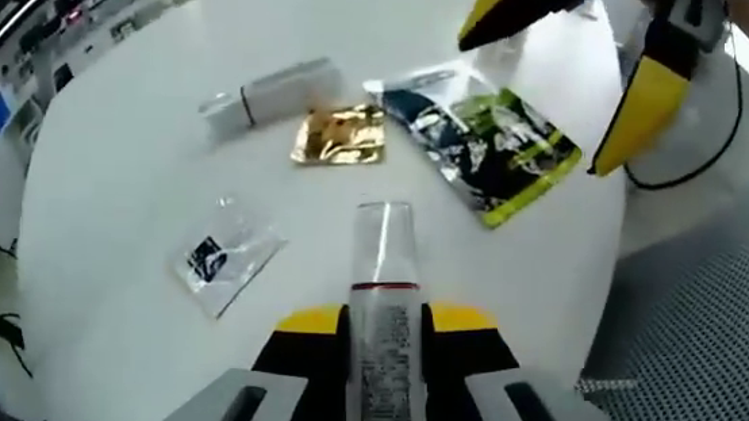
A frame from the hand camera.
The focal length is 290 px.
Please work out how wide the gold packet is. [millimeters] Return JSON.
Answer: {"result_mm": 63}
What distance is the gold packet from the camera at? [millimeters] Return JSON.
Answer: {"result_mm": 203}
